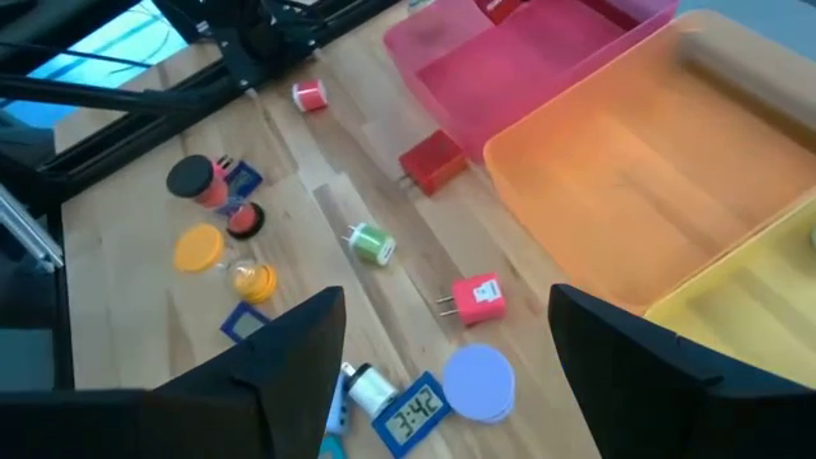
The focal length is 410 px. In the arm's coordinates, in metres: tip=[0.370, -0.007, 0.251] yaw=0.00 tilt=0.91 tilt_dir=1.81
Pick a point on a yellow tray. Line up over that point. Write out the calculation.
Yellow tray: pixel (741, 307)
Spot straight below the gripper: (512, 387)
Gap right in the picture: about 0.175 m
Gap up in the picture: about 0.066 m
Picture right, in the arm's axes = (cos(yaw), sin(yaw)) = (cos(0.00), sin(0.00)) = (1.000, 0.000)
Picture up, in the arm's axes = (-sin(yaw), cos(yaw)) = (0.000, 1.000)
Move = gap right * picture right + gap up * picture up = 0.175 * (1.000, 0.000) + 0.066 * (0.000, 1.000) = (0.175, 0.066) m
Goal = tip + move = (0.370, -0.007) + (0.175, 0.066) = (0.545, 0.059) m
Length of the move = sqrt(0.175^2 + 0.066^2) = 0.187 m
Lined up to begin with (within 0.02 m)? 0.187 >= 0.02, so no
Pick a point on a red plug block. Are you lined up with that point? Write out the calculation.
Red plug block: pixel (431, 163)
Spot straight below the gripper: (512, 387)
Gap right in the picture: about -0.062 m
Gap up in the picture: about 0.227 m
Picture right, in the arm's axes = (cos(yaw), sin(yaw)) = (cos(0.00), sin(0.00)) = (1.000, 0.000)
Picture up, in the arm's axes = (-sin(yaw), cos(yaw)) = (0.000, 1.000)
Move = gap right * picture right + gap up * picture up = -0.062 * (1.000, 0.000) + 0.227 * (0.000, 1.000) = (-0.062, 0.227) m
Goal = tip + move = (0.370, -0.007) + (-0.062, 0.227) = (0.308, 0.220) m
Length of the move = sqrt((-0.062)^2 + 0.227^2) = 0.235 m
Lined up (within 0.02 m)? 0.235 >= 0.02, so no
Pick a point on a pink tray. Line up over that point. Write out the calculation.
Pink tray: pixel (482, 70)
Spot straight below the gripper: (512, 387)
Gap right in the picture: about -0.002 m
Gap up in the picture: about 0.373 m
Picture right, in the arm's axes = (cos(yaw), sin(yaw)) = (cos(0.00), sin(0.00)) = (1.000, 0.000)
Picture up, in the arm's axes = (-sin(yaw), cos(yaw)) = (0.000, 1.000)
Move = gap right * picture right + gap up * picture up = -0.002 * (1.000, 0.000) + 0.373 * (0.000, 1.000) = (-0.002, 0.373) m
Goal = tip + move = (0.370, -0.007) + (-0.002, 0.373) = (0.368, 0.366) m
Length of the move = sqrt((-0.002)^2 + 0.373^2) = 0.373 m
Lined up to begin with (within 0.02 m)? 0.373 >= 0.02, so no
